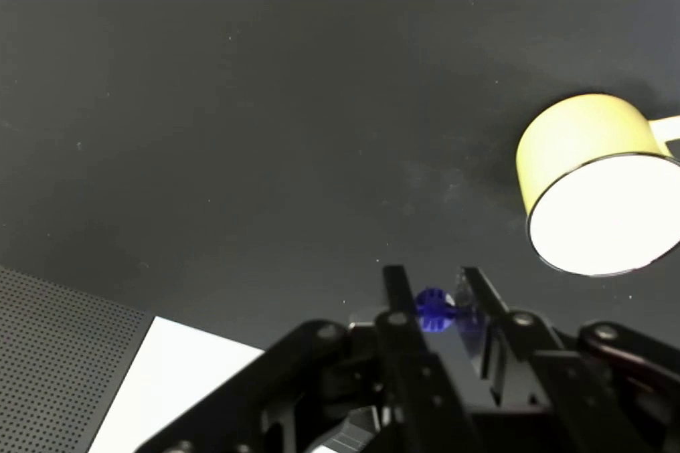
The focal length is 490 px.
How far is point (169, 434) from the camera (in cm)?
8.7
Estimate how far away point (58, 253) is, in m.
0.505
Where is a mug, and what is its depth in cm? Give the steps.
Location: (613, 196)
Edges: (605, 275), (639, 112)
Span in pixels = √((639 − 605)² + (275 − 112)²) = 167 px
Real span ≈ 10.5 cm
Distance from the camera = focal length × real span / span in pixels = 490 × 10.5 / 167 = 30.8 cm
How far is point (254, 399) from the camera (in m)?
0.095
